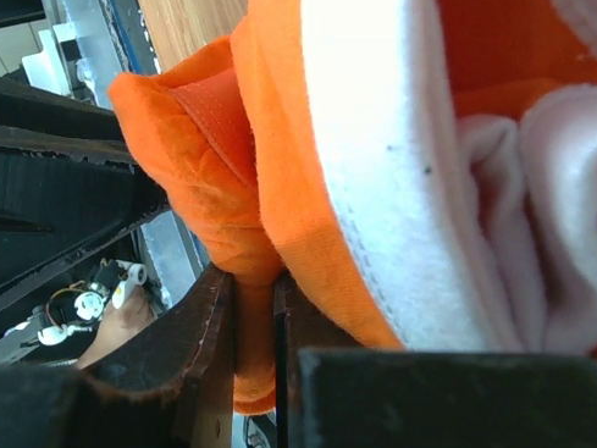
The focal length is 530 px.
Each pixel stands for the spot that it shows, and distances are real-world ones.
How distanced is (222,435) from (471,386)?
0.08 metres

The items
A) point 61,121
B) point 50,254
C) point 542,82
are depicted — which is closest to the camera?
point 542,82

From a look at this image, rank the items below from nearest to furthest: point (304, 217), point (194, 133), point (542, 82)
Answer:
point (542, 82) → point (304, 217) → point (194, 133)

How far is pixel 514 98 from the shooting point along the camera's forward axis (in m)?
0.06

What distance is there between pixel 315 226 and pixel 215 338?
1.02 inches

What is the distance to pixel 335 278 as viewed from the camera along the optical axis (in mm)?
93

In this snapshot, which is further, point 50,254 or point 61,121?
point 61,121

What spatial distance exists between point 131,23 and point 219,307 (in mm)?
272

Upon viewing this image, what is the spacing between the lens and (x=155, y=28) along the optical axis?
263 mm

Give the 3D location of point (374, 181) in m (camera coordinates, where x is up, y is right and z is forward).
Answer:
(0.005, 0.008, 0.055)

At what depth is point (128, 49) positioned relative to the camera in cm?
34.8

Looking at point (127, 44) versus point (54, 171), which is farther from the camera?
point (127, 44)

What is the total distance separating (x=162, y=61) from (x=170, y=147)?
184mm

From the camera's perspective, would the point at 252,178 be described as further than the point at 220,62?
No

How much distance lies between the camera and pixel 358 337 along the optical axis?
9.2 centimetres

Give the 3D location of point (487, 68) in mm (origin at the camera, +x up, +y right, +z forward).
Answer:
(19, 23, 64)

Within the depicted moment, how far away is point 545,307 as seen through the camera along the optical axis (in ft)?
0.22

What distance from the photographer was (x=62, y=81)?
0.98 meters

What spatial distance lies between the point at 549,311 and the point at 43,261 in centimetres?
12.0

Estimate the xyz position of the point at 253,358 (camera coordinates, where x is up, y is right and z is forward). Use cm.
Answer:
(-3.2, -1.1, 12.6)

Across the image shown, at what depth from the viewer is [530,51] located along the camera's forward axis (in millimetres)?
63

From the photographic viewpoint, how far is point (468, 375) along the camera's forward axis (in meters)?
0.03

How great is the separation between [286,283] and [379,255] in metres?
0.06
